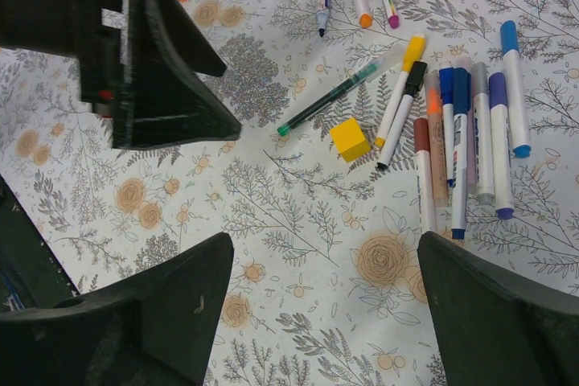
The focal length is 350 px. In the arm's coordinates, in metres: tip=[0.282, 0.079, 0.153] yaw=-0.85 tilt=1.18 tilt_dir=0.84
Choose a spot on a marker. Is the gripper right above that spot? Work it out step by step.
Marker: at (509, 31)
Spot straight below the gripper: (381, 268)
Error right in the picture ≈ 0.122 m
Error up in the picture ≈ 0.192 m
Picture right, in the arm's axes = (cos(yaw), sin(yaw)) = (cos(-0.85), sin(-0.85)) = (0.660, -0.751)
Picture up, in the arm's axes = (-sin(yaw), cos(yaw)) = (0.751, 0.660)
Move = error right × picture right + error up × picture up = 0.122 × (0.660, -0.751) + 0.192 × (0.751, 0.660) = (0.225, 0.035) m
New position = tip + move = (0.282, 0.079) + (0.225, 0.035) = (0.507, 0.114) m
Length of the move = √(0.225² + 0.035²) = 0.228 m
Lined up (within 0.02 m)? 0.228 ≥ 0.02, so no
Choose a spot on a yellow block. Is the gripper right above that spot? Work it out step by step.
Yellow block: at (347, 137)
Spot straight below the gripper: (381, 268)
Error right in the picture ≈ -0.018 m
Error up in the picture ≈ 0.109 m
Picture right, in the arm's axes = (cos(yaw), sin(yaw)) = (cos(-0.85), sin(-0.85)) = (0.660, -0.751)
Picture up, in the arm's axes = (-sin(yaw), cos(yaw)) = (0.751, 0.660)
Move = error right × picture right + error up × picture up = -0.018 × (0.660, -0.751) + 0.109 × (0.751, 0.660) = (0.070, 0.085) m
New position = tip + move = (0.282, 0.079) + (0.070, 0.085) = (0.352, 0.164) m
Length of the move = √(0.070² + 0.085²) = 0.110 m
Lined up (within 0.02 m)? 0.110 ≥ 0.02, so no
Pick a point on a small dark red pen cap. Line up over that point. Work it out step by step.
Small dark red pen cap: at (421, 134)
Spot straight below the gripper: (381, 268)
Error right in the picture ≈ 0.043 m
Error up in the picture ≈ 0.109 m
Picture right, in the arm's axes = (cos(yaw), sin(yaw)) = (cos(-0.85), sin(-0.85)) = (0.660, -0.751)
Picture up, in the arm's axes = (-sin(yaw), cos(yaw)) = (0.751, 0.660)
Move = error right × picture right + error up × picture up = 0.043 × (0.660, -0.751) + 0.109 × (0.751, 0.660) = (0.110, 0.040) m
New position = tip + move = (0.282, 0.079) + (0.110, 0.040) = (0.392, 0.119) m
Length of the move = √(0.110² + 0.040²) = 0.117 m
Lined up before moving (within 0.02 m)? 0.117 ≥ 0.02, so no
